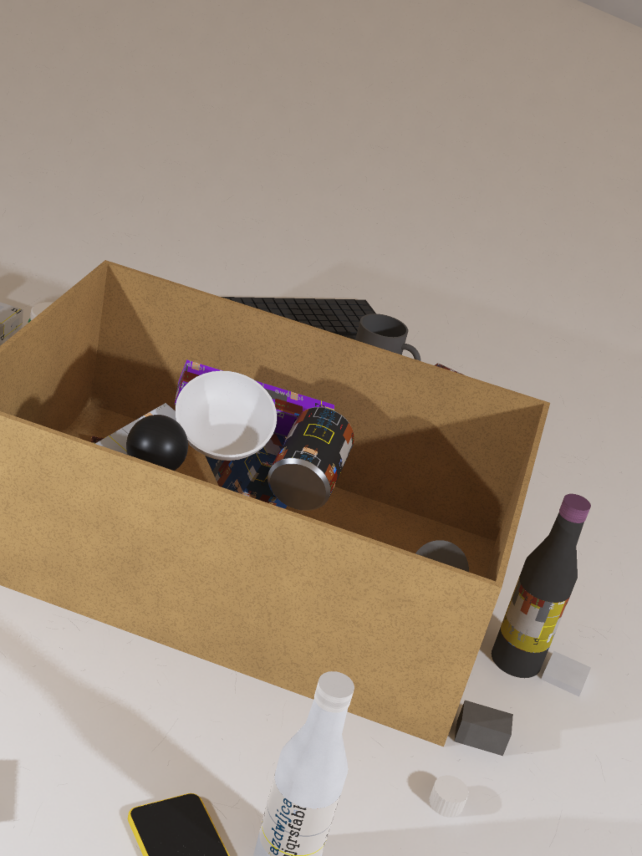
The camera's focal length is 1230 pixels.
Seen from the camera, the block at (483, 727) lies at a depth of one hundred twenty-nine centimetres.
In this image, the depth of pixel (591, 162) is roughly three hundred twelve centimetres.
The scene depth at the bottle at (541, 594) is one hundred thirty-five centimetres.
Taking depth into account, the tile at (566, 673) and the bottle at (541, 594) are thirteen centimetres apart.
The scene depth at the tile at (566, 673) is one hundred forty-two centimetres.
The estimated depth of the ball at (158, 441) from the camera is one hundred thirty centimetres.
The range from the camera to pixel (511, 727) is one hundred twenty-nine centimetres.
The distance from pixel (460, 786) to the block at (483, 727) is eight centimetres.
